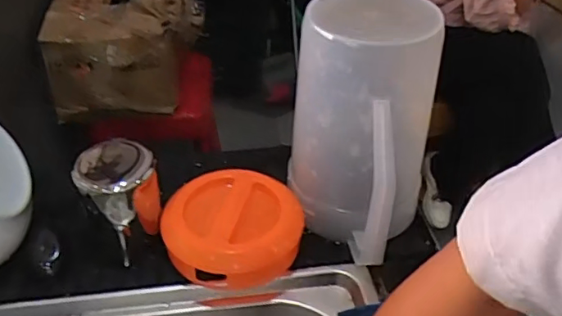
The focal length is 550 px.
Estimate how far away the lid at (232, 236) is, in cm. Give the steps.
Opposite edges: (159, 226), (305, 226)
Actual size ≈ 16.1 cm
Size in the image = 305 - 159 = 146 px
Distance = focal length * actual size / size in the image = 550 * 16.1 / 146 = 60.7 cm
